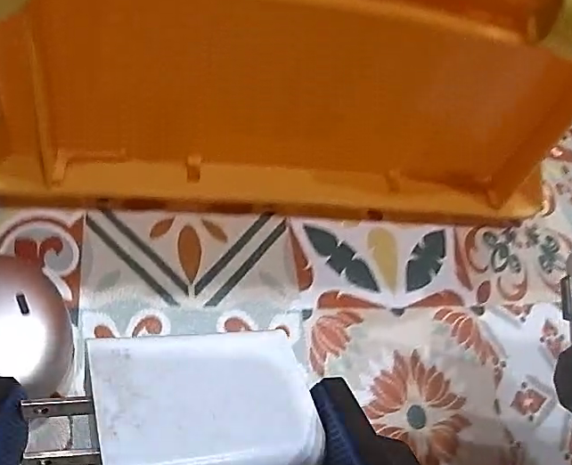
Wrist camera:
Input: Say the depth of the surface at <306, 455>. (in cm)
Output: about 10.2 centimeters
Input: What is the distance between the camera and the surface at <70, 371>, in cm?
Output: about 19.0 centimeters
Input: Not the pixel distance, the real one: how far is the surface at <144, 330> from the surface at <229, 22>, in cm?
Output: about 12.1 centimeters
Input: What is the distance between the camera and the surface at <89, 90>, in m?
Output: about 0.186 meters
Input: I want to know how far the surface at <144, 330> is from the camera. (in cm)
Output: about 20.9 centimeters
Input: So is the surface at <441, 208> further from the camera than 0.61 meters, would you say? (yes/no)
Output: no
